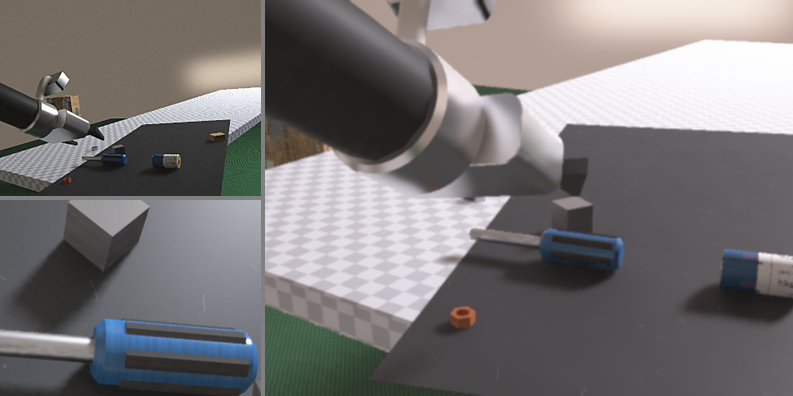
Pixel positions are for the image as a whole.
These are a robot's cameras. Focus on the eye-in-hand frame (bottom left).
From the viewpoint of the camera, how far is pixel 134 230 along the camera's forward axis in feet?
0.716

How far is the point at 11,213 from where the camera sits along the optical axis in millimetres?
228

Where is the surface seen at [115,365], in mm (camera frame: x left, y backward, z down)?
(5, -177, 22)

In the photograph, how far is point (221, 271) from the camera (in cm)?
23.3

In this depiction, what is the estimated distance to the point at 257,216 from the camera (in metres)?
0.256

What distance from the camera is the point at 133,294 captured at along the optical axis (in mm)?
217

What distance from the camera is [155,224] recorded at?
24.1 cm

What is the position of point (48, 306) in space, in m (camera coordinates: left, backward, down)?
(0.033, -0.207, 0.003)

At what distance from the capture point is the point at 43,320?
20.3 centimetres

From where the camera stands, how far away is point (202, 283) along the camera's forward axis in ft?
0.746

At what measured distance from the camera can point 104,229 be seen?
20.2 centimetres
